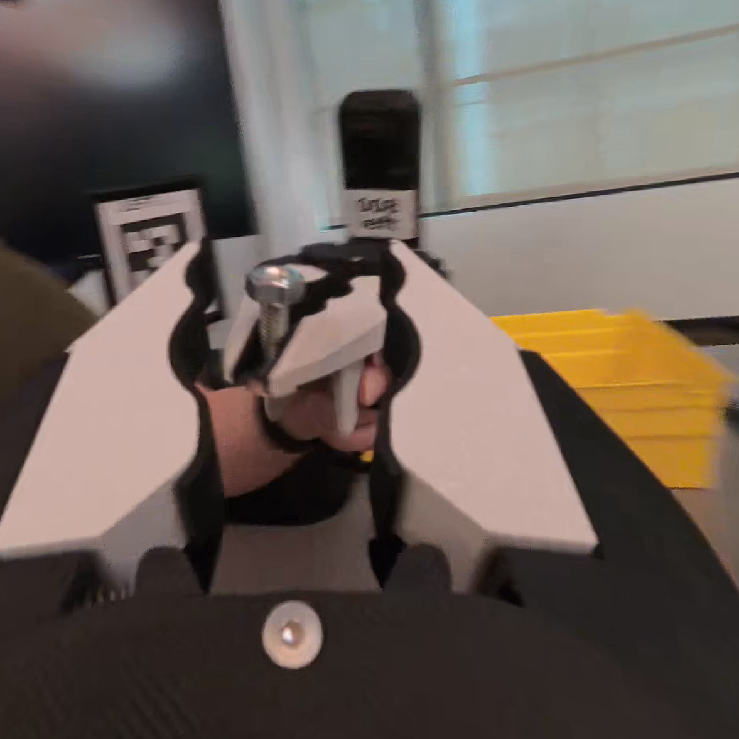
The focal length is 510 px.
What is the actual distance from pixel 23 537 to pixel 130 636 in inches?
0.86

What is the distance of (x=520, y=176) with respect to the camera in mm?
2783

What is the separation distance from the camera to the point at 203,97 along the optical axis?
1.37 m

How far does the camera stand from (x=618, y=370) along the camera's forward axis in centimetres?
64.6

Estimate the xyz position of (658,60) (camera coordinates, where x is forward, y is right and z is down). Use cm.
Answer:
(250.8, 142.6, -155.5)

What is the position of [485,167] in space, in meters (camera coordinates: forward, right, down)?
(2.789, 0.631, -1.144)

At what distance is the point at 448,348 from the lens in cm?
9.6

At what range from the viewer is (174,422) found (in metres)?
0.08

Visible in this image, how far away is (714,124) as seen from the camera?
2.59m

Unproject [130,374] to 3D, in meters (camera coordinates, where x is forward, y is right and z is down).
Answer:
(0.083, -0.041, 0.001)

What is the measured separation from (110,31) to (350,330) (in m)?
1.72

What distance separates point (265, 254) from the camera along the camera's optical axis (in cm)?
278.7

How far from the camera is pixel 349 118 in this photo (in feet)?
0.80

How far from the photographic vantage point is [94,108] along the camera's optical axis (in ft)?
4.62
